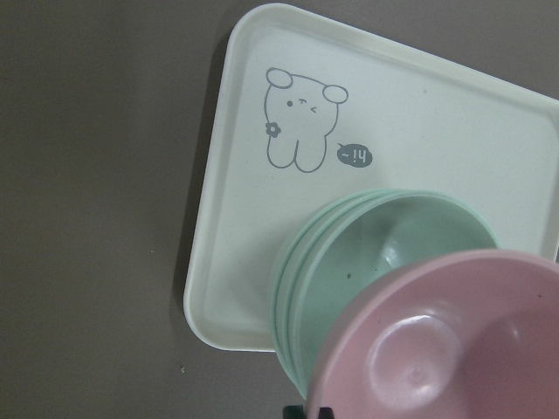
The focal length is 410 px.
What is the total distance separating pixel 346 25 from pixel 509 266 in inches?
7.10

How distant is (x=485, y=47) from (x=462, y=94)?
0.044 metres

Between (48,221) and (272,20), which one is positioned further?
(272,20)

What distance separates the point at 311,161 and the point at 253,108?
53 millimetres

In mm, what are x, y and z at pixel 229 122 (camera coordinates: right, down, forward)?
(-32, -56, 256)

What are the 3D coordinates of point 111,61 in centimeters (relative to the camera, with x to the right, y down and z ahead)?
(-9.7, -8.7, 23.3)

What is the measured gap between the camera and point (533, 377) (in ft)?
0.673

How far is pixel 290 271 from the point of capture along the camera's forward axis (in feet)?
0.748

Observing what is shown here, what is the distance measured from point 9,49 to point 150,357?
0.640 feet

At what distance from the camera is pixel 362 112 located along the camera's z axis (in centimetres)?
28.7

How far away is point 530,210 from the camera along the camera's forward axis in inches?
13.70

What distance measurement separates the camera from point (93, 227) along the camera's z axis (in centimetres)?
23.9

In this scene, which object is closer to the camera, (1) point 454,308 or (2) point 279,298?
(1) point 454,308

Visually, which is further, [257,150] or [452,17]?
[452,17]

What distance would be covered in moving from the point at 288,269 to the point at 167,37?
0.155 metres

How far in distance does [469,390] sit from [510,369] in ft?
0.081

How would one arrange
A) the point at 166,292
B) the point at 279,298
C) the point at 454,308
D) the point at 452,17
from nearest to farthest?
the point at 454,308
the point at 279,298
the point at 166,292
the point at 452,17

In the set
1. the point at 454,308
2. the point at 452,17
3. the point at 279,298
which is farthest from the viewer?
the point at 452,17

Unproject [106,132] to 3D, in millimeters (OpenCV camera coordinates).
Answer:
(-101, -46, 236)

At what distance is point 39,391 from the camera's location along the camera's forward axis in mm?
238

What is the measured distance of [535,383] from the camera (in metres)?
0.204

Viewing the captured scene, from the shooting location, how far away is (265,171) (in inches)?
10.56

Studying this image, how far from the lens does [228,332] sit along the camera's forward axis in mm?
270
